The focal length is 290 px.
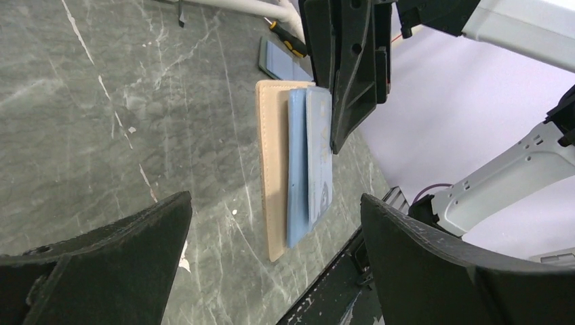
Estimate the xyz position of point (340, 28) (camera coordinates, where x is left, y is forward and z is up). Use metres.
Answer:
(-0.043, 0.230, 0.107)

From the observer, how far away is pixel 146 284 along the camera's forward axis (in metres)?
0.10

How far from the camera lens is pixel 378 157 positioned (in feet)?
2.69

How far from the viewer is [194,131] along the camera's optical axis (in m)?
0.35

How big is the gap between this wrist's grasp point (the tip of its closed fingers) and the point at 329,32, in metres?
0.15

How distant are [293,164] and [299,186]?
0.054 feet

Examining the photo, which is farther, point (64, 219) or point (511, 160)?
point (511, 160)

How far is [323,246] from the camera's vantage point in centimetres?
45.2

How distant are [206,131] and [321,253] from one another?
0.24 metres

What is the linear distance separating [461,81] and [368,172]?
0.981 feet

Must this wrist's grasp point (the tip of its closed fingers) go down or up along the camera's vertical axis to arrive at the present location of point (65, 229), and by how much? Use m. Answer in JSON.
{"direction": "down", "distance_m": 0.032}

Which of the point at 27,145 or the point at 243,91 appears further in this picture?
the point at 243,91

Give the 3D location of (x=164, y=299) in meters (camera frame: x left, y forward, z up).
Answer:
(0.050, 0.118, -0.055)

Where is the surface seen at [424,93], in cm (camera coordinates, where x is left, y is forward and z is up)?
(-33.9, 71.8, 17.4)

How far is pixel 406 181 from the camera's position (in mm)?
803

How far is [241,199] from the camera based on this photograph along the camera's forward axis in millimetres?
365

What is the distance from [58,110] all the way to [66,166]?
0.05 meters

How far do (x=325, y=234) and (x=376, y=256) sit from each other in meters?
0.35

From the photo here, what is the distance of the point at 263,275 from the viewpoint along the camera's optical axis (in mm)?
343

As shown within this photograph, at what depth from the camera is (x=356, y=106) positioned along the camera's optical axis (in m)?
0.26

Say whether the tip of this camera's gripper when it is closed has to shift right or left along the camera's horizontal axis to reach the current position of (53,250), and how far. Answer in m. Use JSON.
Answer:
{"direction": "left", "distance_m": 0.055}

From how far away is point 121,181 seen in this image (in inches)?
10.47

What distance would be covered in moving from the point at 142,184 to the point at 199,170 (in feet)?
0.22

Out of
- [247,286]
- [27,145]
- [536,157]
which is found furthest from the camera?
[536,157]

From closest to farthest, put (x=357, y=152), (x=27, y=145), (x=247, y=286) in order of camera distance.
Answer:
(x=27, y=145) < (x=247, y=286) < (x=357, y=152)

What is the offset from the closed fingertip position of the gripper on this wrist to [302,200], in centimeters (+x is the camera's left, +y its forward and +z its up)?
(-1.6, 3.1, -0.5)
